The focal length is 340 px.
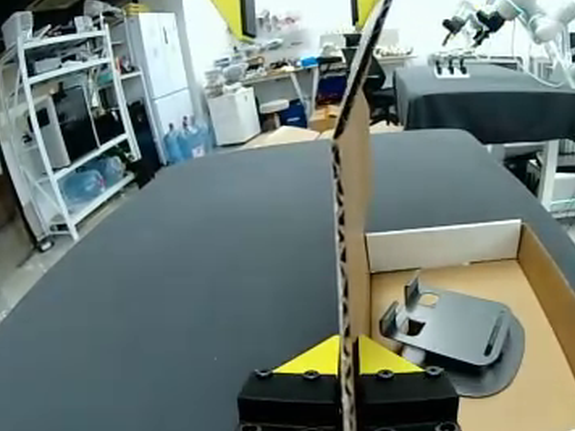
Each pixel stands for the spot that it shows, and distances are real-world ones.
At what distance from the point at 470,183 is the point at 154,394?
421mm

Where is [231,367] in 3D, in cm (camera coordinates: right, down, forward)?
(-4.4, 10.8, 22.8)

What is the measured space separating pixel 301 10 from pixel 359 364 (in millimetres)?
5083

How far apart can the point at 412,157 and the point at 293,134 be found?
1.266 meters

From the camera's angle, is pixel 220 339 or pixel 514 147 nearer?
pixel 220 339

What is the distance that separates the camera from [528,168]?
4.477 ft

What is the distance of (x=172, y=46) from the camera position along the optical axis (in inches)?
156.94

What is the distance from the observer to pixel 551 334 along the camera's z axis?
171 mm

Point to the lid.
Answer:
(354, 209)

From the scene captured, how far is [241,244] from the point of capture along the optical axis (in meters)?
0.382

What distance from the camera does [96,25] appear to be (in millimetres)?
2920

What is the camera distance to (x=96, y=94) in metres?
3.126

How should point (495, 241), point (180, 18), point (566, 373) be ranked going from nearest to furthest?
point (566, 373)
point (495, 241)
point (180, 18)

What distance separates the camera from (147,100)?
366.5cm

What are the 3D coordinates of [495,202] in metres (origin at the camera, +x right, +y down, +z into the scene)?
(0.237, -0.015, 0.341)

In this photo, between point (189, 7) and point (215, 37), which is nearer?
point (189, 7)

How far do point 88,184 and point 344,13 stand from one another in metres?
3.833

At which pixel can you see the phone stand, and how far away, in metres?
(451,326), 0.191 metres

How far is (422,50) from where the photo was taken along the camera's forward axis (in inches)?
156.93
